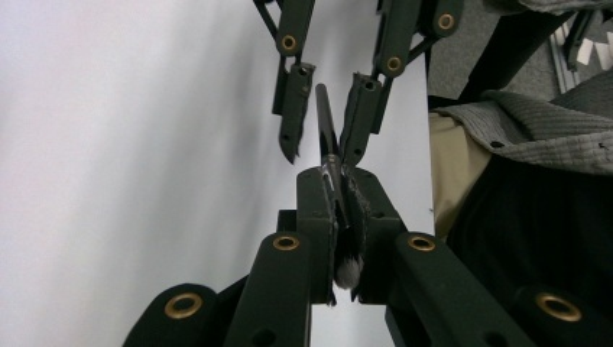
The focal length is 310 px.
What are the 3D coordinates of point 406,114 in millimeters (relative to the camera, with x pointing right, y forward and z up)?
(75, 234, 44)

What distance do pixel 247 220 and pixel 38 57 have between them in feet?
0.617

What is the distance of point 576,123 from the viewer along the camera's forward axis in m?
0.277

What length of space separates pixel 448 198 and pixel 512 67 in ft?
0.701

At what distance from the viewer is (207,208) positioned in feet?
0.649

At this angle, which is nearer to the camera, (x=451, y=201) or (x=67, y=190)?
(x=67, y=190)

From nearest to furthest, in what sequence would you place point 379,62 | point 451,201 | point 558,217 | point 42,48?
1. point 379,62
2. point 42,48
3. point 558,217
4. point 451,201

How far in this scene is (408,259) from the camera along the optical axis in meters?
0.065

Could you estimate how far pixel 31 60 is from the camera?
8.53 inches

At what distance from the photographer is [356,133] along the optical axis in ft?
0.434

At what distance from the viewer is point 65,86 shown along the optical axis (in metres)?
0.213

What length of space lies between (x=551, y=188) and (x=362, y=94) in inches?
10.29

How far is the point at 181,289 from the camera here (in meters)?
0.061

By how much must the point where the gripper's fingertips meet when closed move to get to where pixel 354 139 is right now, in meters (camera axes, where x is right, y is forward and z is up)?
(0.011, 0.018, 0.022)

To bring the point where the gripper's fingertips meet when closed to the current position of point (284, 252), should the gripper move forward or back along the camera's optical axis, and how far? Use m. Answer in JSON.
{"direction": "back", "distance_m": 0.045}

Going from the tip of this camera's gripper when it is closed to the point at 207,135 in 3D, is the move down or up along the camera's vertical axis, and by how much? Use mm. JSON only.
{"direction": "up", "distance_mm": 34}

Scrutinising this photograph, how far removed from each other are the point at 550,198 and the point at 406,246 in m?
0.294

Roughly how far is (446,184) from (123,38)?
1.027ft

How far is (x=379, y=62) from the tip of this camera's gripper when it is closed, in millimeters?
57

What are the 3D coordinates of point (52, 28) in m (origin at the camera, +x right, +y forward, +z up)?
(-0.184, 0.226, 0.106)

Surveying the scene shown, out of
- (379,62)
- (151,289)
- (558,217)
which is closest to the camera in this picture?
(379,62)

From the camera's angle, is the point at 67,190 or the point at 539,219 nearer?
the point at 67,190

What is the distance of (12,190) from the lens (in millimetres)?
189

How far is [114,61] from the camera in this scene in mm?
223

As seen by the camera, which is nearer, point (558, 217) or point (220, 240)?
point (220, 240)

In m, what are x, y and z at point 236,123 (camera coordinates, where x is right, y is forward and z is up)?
(-0.049, 0.218, 0.035)
